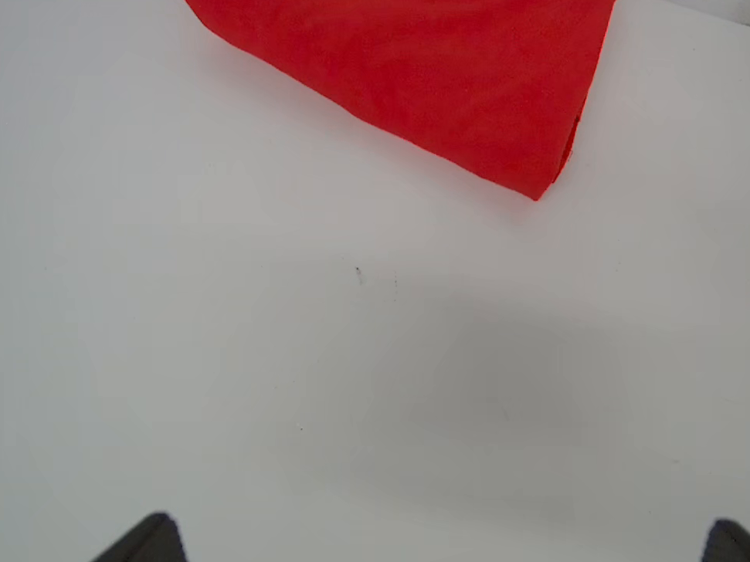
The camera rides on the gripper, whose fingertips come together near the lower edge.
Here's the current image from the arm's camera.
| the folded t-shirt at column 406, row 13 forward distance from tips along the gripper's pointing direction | 287 millimeters. |
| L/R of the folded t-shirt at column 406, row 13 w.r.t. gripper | Left. |
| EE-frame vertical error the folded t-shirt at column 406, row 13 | 72 millimeters up. |
